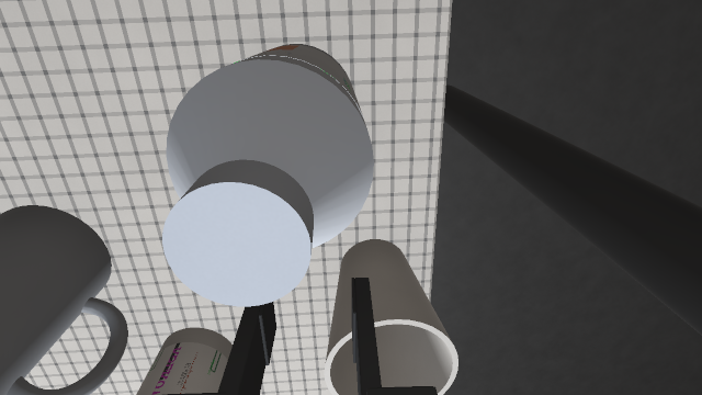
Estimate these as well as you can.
how far is point (475, 7) from the bottle at (258, 203) in real life -> 42.9 inches
From the camera, how far is the mug at (51, 294)? -> 8.1 inches
Depth estimate for the bottle at (258, 203), please. -> 2.8 inches
Let me know the depth of the cup at (391, 305). -> 7.4 inches
Find the distance between point (690, 122) and the camera. -> 44.7 inches
Report the depth value at point (13, 49). -> 7.9 inches
Need to know the nearer one: point (257, 10) or point (488, 91). -> point (257, 10)
